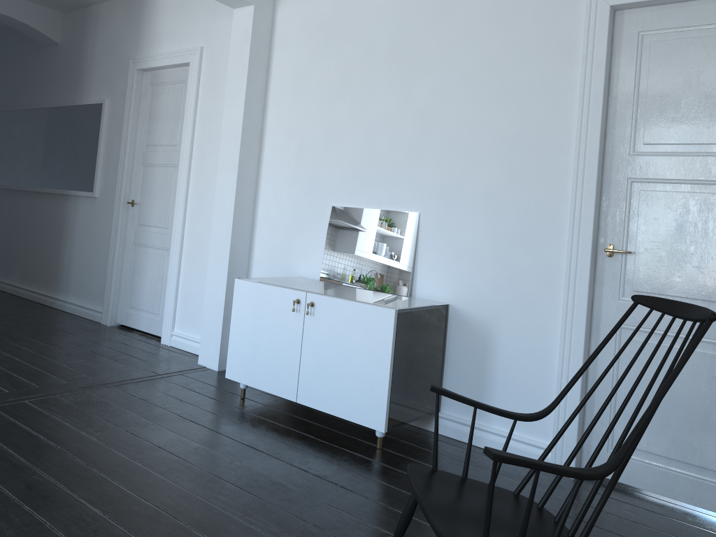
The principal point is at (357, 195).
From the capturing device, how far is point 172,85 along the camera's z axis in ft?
17.8

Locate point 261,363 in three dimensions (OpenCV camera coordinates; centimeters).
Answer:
(-57, 99, 362)

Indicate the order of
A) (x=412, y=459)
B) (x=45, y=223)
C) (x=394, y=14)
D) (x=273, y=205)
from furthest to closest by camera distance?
(x=45, y=223) → (x=273, y=205) → (x=394, y=14) → (x=412, y=459)

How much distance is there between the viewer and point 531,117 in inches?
131

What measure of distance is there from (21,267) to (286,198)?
402 centimetres

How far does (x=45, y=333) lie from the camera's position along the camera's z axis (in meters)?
5.05

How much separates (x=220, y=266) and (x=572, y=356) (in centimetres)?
250

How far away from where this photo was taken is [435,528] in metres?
1.58

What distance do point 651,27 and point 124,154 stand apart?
4.45 m

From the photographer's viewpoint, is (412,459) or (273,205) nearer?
(412,459)

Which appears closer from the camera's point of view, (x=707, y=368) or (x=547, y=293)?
(x=707, y=368)

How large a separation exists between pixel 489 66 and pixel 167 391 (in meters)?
2.76

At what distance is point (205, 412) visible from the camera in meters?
3.48

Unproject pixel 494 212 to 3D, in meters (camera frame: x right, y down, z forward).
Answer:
(0.76, 0.09, 3.41)

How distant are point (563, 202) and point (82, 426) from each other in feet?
8.84

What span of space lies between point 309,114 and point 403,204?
3.38 ft

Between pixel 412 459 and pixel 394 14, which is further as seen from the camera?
pixel 394 14

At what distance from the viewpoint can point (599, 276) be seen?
3.09m

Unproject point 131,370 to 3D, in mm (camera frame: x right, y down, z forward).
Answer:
(-1544, 1195, 4202)

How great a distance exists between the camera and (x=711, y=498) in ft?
8.92

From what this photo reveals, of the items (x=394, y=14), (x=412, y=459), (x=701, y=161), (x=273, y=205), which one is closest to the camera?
(x=701, y=161)

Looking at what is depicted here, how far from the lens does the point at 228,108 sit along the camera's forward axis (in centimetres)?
455

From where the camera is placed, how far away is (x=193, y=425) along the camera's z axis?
326cm
